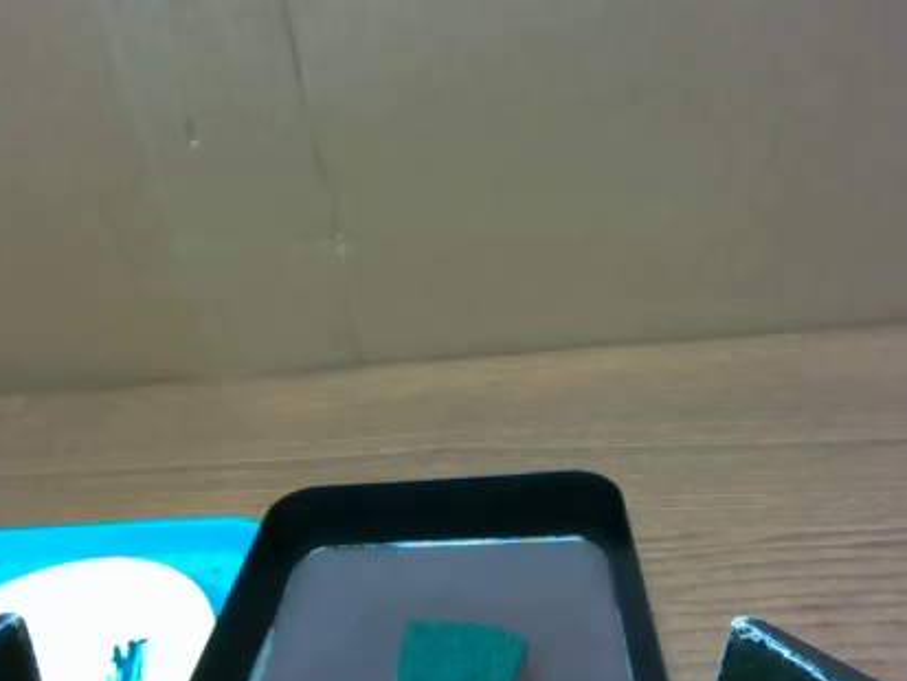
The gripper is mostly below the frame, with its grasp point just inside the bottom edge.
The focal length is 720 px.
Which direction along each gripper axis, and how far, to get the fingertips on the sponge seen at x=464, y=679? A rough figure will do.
Right: 3 cm; down: 15 cm; forward: 14 cm.
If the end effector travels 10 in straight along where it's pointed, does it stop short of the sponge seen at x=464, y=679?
No.
